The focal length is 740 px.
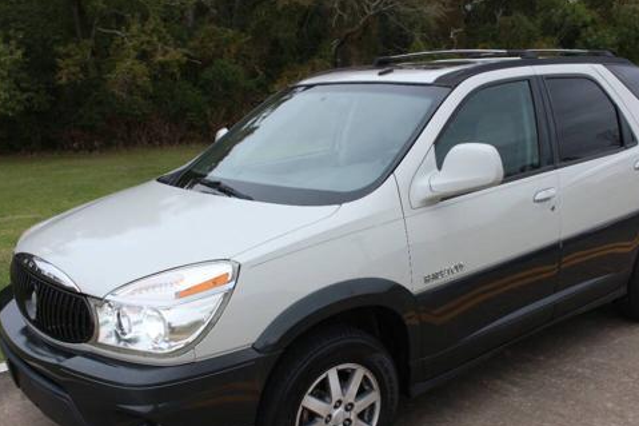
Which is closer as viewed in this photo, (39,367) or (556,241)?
(39,367)

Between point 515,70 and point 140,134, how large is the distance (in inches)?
780

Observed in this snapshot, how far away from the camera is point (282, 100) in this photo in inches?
182

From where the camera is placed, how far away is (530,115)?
4.21 meters

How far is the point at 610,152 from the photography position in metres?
4.64

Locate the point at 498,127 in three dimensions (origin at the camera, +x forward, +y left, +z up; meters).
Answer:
(4.01, -0.98, 0.47)

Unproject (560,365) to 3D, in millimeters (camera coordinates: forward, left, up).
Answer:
(4553, -1513, -953)

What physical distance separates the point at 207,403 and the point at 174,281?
1.60ft

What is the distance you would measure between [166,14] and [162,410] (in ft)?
72.9

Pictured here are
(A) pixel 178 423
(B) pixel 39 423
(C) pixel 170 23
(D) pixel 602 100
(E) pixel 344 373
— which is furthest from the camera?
(C) pixel 170 23

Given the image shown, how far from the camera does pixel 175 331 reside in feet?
9.18

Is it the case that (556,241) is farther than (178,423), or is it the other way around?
(556,241)

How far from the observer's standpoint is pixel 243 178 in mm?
3903

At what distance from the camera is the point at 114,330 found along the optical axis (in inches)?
113

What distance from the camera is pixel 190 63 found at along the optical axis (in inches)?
956

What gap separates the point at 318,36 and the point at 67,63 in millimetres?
8748

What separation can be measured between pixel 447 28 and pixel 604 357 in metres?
26.7

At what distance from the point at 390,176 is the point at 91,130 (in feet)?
66.0

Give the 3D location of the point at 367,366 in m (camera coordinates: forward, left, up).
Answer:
(3.30, -0.22, -0.69)

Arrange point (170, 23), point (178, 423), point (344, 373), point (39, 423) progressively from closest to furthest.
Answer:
point (178, 423) → point (344, 373) → point (39, 423) → point (170, 23)

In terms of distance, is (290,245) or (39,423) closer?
(290,245)

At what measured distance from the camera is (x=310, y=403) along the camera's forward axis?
313 centimetres

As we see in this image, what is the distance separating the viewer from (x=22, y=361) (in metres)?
3.33
